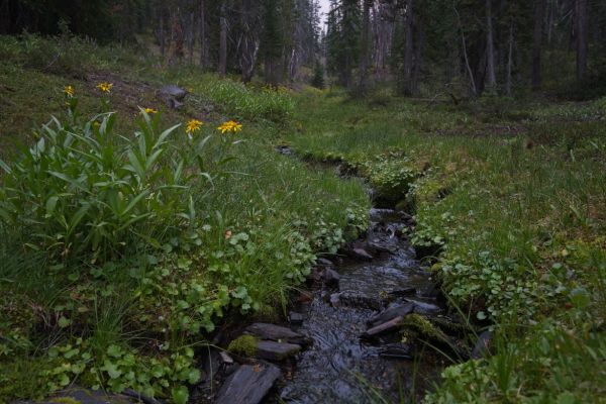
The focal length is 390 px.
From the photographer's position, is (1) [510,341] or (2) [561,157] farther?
(2) [561,157]

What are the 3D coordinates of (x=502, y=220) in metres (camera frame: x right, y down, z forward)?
(1.97, 0.18, 3.83)

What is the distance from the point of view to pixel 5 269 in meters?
2.42

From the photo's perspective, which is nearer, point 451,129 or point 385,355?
point 385,355

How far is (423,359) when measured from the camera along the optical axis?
9.30ft

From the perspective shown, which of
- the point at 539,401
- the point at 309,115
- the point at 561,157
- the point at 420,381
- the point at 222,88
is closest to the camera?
the point at 539,401

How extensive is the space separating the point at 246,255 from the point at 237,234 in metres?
0.30

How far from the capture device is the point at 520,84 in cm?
2525

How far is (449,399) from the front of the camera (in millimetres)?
1815

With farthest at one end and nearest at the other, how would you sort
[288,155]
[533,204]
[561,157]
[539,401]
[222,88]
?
[222,88] > [288,155] > [561,157] > [533,204] > [539,401]

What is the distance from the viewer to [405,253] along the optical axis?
496 cm

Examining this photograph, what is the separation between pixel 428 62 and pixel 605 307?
3701 centimetres

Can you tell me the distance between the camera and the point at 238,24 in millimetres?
29922

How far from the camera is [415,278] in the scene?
4242mm

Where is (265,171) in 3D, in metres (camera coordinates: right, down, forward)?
(-0.55, -0.45, 5.61)

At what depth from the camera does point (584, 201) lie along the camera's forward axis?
3.68m

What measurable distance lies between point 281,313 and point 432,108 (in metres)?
16.9

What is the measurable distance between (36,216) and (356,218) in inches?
142

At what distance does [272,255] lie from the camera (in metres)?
3.43

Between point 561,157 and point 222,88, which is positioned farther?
point 222,88

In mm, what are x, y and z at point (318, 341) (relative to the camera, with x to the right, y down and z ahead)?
(123, 1100, 3047)

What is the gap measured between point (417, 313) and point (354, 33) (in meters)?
47.5

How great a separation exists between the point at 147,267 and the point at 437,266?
272 cm
